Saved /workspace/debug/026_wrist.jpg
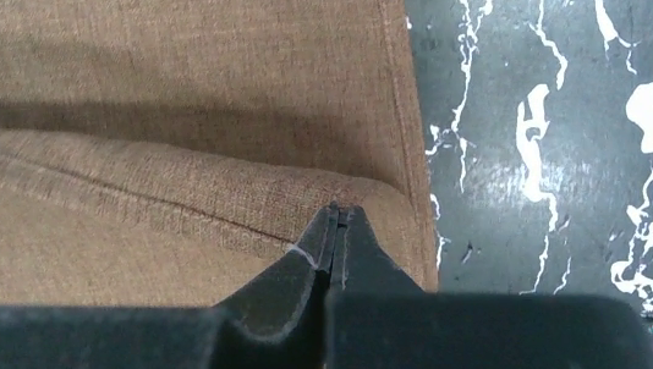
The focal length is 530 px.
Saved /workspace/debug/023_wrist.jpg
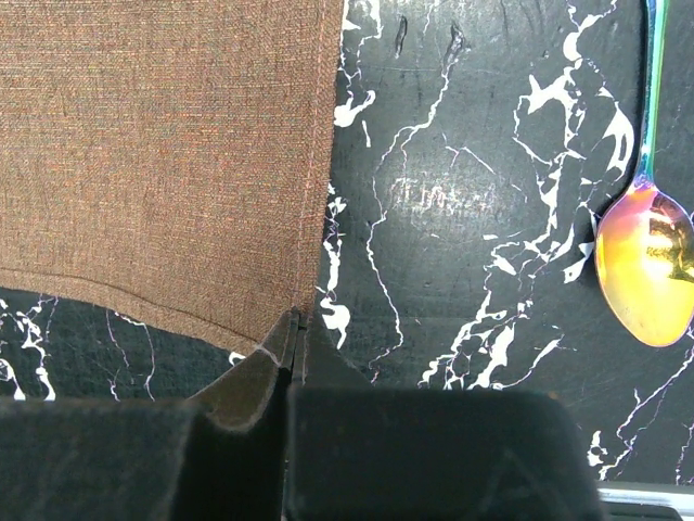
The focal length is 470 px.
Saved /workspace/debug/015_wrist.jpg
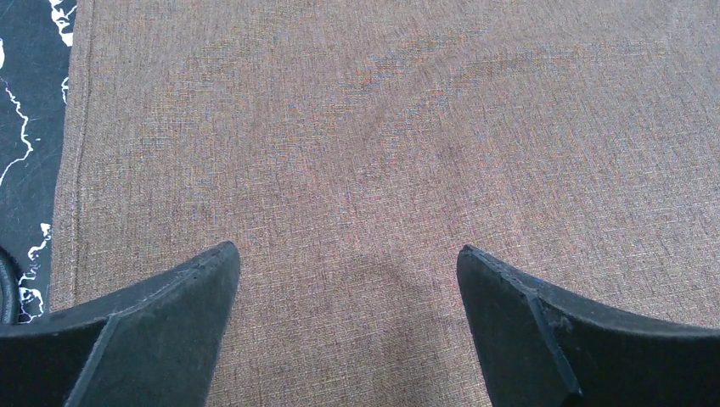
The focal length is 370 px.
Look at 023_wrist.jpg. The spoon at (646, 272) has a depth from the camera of 7.7 inches.
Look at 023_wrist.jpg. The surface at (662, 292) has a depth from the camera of 7.8 inches.
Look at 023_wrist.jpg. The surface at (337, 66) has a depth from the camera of 7.5 inches.
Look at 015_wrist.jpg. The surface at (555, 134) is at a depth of 8.9 inches.
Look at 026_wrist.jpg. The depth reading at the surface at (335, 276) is 3.7 inches.
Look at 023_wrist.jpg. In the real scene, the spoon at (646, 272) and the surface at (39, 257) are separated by 10.7 inches, point to point.
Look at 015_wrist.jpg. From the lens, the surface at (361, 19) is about 9.7 inches away.
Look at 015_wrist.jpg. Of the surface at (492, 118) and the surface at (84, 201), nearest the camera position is the surface at (84, 201).
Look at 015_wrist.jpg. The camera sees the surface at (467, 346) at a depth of 6.9 inches.
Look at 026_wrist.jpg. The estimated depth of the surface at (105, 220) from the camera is 7.5 inches.
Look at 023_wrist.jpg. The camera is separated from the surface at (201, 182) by 8.0 inches.
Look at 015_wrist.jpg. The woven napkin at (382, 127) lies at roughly 8.5 inches from the camera.
